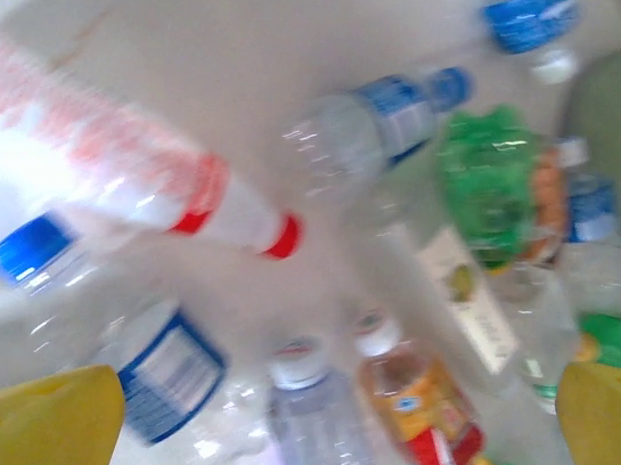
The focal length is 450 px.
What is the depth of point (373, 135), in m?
0.261
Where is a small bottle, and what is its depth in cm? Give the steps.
Pixel: (315, 422)
Opposite edges: (273, 432), (357, 409)
Span in pixels = √((357 - 273)² + (432 - 409)²) = 87 px
Physical span ≈ 5.3 cm
Distance from the camera = focal length × physical span / span in pixels = 450 × 5.3 / 87 = 27.4 cm
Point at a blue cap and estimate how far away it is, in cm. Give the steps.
Pixel: (18, 257)
Opposite edges: (17, 230), (44, 265)
Span in pixels = √((44 - 17)² + (265 - 230)²) = 44 px
Physical span ≈ 1.8 cm
Distance from the camera = focal length × physical span / span in pixels = 450 × 1.8 / 44 = 18.4 cm
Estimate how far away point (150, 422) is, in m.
0.201
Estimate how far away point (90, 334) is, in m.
0.235
